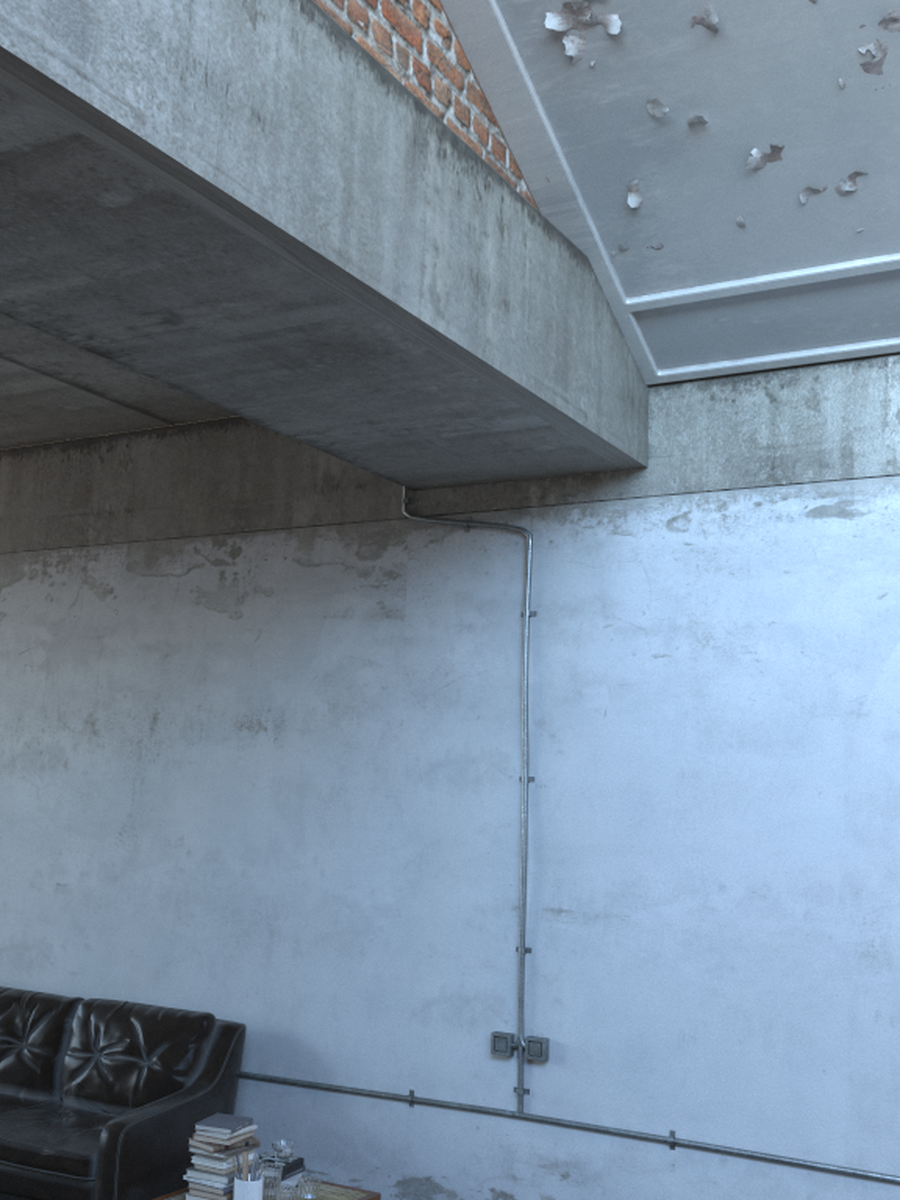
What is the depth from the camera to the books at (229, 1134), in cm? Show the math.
Opposite edges: (194, 1131), (253, 1134)
Actual size across the view ≈ 23.3 cm
Apparent size = sqrt((253 - 194)^2 + (1134 - 1131)^2) = 59 px
Focal length ≈ 1390 px
Distance from the camera = focal length * actual size / apparent size = 1390 * 23.3 / 59 = 548.9 cm
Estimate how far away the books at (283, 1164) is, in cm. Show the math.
Opposite edges: (261, 1164), (305, 1164)
Actual size across the view ≈ 17.6 cm
Apparent size = 305 - 261 = 44 px
Distance from the camera = focal length * actual size / apparent size = 1390 * 17.6 / 44 = 556.0 cm
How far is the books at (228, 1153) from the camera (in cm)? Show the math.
Opposite edges: (188, 1150), (258, 1148)
Actual size across the view ≈ 27.4 cm
Apparent size = sqrt((258 - 188)^2 + (1150 - 1148)^2) = 70 px
Distance from the camera = focal length * actual size / apparent size = 1390 * 27.4 / 70 = 544.1 cm
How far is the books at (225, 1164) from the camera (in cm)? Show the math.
Opposite edges: (191, 1159), (257, 1159)
Actual size across the view ≈ 26.0 cm
Apparent size = 257 - 191 = 66 px
Distance from the camera = focal length * actual size / apparent size = 1390 * 26.0 / 66 = 547.6 cm
